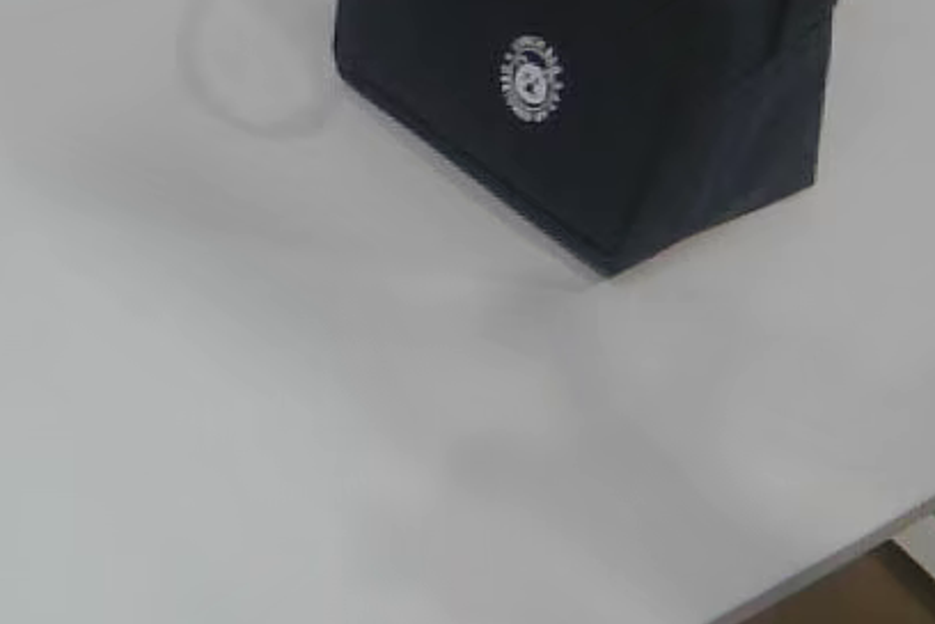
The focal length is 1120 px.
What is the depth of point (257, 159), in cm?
55.3
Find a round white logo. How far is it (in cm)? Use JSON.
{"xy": [535, 83], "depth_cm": 43.9}
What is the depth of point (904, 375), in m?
0.45
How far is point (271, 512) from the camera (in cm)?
41.5
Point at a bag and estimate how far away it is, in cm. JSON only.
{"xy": [635, 106], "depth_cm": 40.4}
